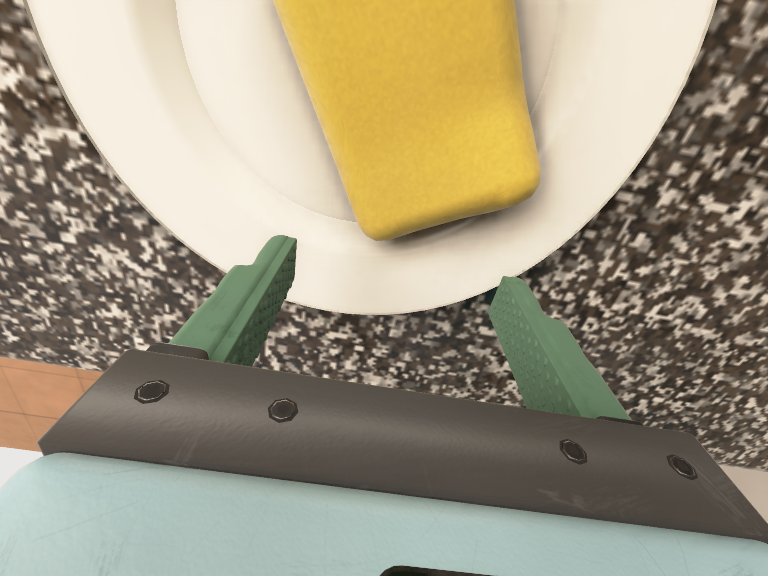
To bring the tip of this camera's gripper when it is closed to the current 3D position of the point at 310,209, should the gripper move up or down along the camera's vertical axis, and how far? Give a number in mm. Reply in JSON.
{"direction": "up", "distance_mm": 37}

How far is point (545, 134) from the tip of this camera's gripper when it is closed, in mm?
94

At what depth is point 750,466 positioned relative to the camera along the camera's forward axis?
299 mm

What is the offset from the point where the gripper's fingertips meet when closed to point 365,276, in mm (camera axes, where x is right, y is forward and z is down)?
(-16, 43, -2)

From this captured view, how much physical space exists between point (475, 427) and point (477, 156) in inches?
4.52

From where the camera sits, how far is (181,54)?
0.152m

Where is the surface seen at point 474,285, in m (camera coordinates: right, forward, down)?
(0.050, 0.195, -0.001)

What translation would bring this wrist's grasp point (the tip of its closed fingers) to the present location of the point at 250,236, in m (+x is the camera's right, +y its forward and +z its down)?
(-0.076, 0.032, -0.022)

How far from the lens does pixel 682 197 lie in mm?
184

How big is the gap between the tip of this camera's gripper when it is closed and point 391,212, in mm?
30

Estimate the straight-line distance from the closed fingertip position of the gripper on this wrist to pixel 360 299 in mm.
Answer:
54

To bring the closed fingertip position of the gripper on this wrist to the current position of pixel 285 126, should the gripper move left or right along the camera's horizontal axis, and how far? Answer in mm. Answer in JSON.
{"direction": "left", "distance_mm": 53}

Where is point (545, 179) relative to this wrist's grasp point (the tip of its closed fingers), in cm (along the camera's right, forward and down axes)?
(7.0, 1.4, -4.6)

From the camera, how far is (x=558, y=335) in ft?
0.381

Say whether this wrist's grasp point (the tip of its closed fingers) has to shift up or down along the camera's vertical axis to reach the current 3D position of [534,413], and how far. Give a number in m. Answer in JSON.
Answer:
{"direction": "down", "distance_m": 0.029}

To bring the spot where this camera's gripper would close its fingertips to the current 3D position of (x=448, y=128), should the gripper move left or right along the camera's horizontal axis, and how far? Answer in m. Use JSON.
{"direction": "right", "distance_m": 0.020}

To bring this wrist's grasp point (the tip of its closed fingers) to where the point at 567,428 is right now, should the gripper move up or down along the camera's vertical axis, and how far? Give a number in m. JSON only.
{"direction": "down", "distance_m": 0.031}

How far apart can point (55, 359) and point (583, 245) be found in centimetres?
36.3

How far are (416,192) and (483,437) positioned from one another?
11.5 centimetres

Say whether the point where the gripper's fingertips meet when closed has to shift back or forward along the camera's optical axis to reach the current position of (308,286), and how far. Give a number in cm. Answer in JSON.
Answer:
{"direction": "forward", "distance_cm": 4.6}
